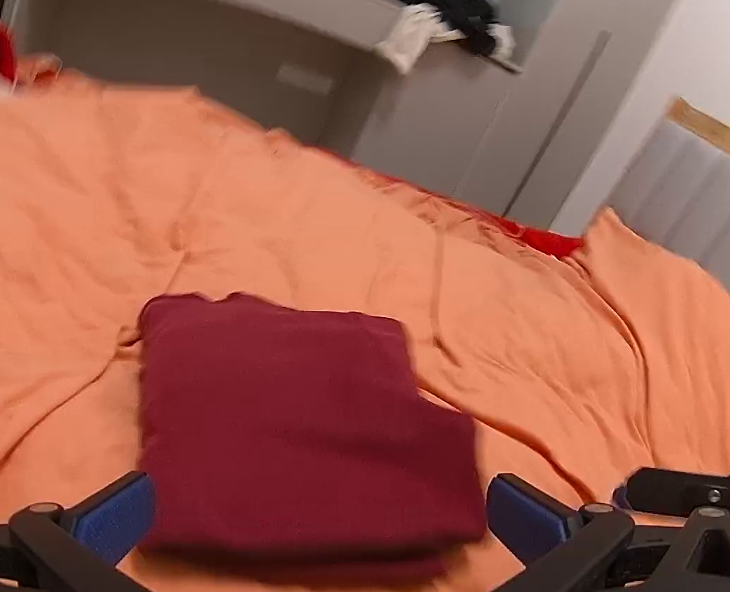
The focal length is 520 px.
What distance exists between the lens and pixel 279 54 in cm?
214.0

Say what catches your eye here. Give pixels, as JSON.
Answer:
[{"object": "dark red garment", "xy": [302, 427]}]

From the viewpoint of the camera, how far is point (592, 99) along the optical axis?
1.984 m

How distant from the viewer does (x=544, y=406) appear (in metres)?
0.514

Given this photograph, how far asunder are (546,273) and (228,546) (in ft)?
2.606

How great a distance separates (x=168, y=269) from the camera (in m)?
0.486

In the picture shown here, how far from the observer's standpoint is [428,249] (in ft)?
2.511

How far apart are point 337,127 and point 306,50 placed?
0.402 metres

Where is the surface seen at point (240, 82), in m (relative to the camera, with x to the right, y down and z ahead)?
(-0.536, -0.971, 2.165)

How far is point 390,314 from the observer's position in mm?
581

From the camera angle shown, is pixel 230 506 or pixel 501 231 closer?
pixel 230 506

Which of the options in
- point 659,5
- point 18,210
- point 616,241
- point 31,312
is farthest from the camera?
point 659,5

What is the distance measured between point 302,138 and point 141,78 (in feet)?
2.630

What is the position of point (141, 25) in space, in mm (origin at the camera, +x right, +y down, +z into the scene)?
(-924, -1198, 1884)

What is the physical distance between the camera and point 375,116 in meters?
1.882

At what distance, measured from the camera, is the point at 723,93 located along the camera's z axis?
5.041ft

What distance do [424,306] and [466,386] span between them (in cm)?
16.0

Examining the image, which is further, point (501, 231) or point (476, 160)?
point (476, 160)
